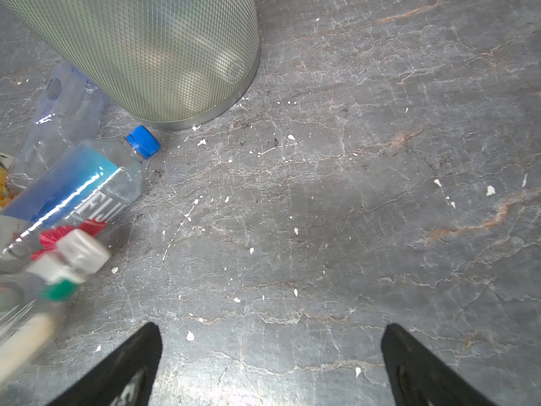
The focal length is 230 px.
[request] What's the camera's distance to point column 47, row 194 in millimeters? Roughly is fine. Digits only.
[reply] 224
[request] In terms of distance from the camera, does point column 122, row 51 exceed point column 498, row 77?
[reply] No
[request] In terms of distance from the camera, does point column 459, row 27 exceed point column 251, row 238?
[reply] Yes
[request] Okay, point column 488, row 192 versus point column 538, row 43: which one's closer to the camera?
[reply] point column 488, row 192
[request] Distance between point column 47, row 194 and point column 122, row 51 please
[millimeters] Roughly is fine. Digits only.
[reply] 148
